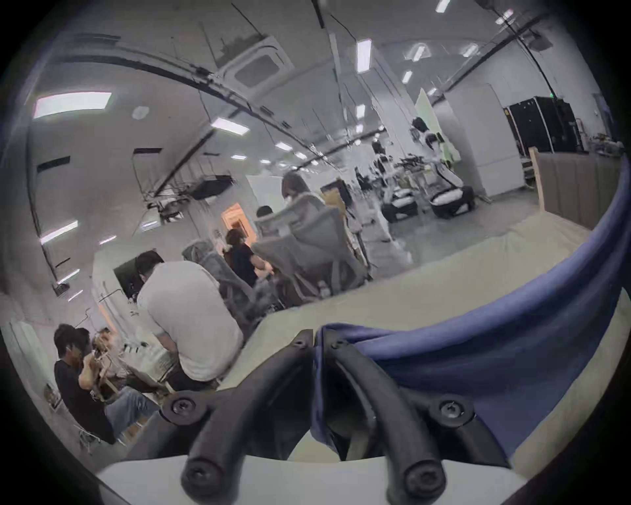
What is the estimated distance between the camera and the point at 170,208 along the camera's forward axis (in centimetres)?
557.4

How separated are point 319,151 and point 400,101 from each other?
12.795ft

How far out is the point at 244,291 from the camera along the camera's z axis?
142.6 centimetres

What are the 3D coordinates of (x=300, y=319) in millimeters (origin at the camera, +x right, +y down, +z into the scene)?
(-86, 358, 967)

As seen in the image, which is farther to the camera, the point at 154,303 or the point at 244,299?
the point at 244,299

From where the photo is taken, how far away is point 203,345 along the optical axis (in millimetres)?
746

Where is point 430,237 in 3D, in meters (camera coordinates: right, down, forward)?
(1.473, -0.200, 2.127)

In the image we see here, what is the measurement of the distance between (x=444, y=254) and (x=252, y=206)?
6.448m

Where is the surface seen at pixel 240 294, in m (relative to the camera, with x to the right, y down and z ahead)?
(-0.620, 0.339, 1.430)

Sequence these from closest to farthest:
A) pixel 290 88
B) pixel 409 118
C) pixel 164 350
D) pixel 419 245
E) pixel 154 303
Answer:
pixel 154 303 < pixel 164 350 < pixel 419 245 < pixel 409 118 < pixel 290 88

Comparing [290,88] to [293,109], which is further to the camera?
[293,109]

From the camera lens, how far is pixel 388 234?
2.890 metres

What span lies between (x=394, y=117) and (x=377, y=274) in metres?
4.960

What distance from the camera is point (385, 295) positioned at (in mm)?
814

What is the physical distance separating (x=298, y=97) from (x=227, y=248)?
656.7 centimetres

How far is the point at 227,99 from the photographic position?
8.103ft

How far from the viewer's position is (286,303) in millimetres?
1736

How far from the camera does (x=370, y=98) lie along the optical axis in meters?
4.392

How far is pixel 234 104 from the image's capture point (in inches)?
107.83

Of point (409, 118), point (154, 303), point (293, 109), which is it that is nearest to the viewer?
point (154, 303)

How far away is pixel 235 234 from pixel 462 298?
5.909ft

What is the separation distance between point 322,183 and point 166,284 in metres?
7.132
